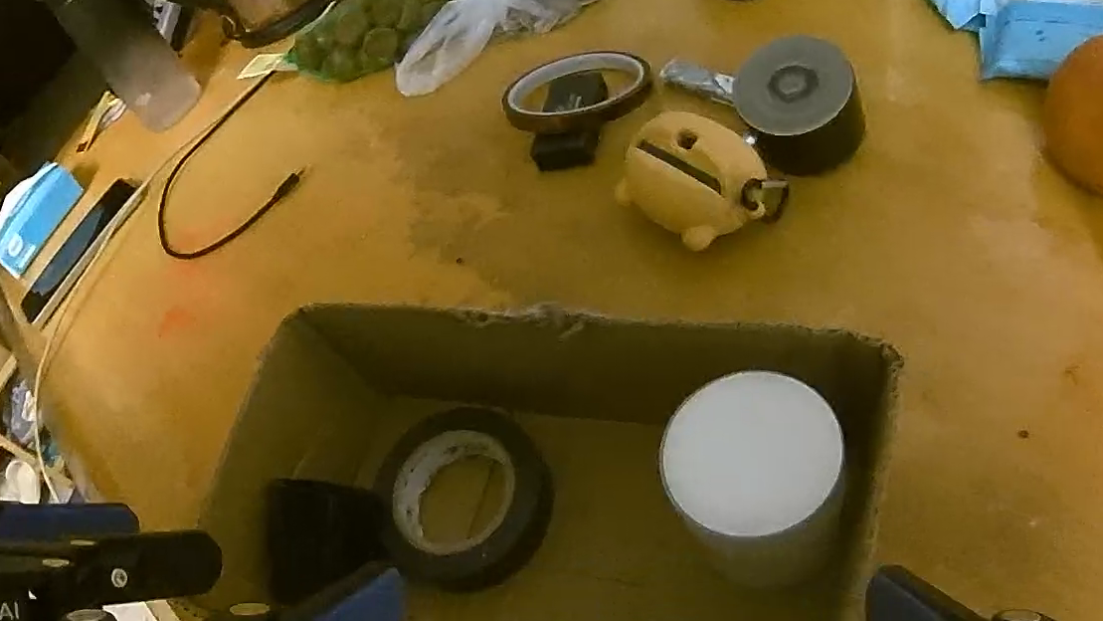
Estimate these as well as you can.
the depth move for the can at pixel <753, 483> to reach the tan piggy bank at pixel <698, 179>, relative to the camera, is farther
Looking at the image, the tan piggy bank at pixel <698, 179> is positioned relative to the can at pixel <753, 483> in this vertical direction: up.
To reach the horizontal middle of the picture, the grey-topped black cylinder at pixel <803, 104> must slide left.
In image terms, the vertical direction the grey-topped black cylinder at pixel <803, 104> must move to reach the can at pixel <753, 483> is down.
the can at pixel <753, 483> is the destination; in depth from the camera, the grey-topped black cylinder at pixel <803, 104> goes closer
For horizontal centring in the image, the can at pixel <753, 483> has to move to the left.
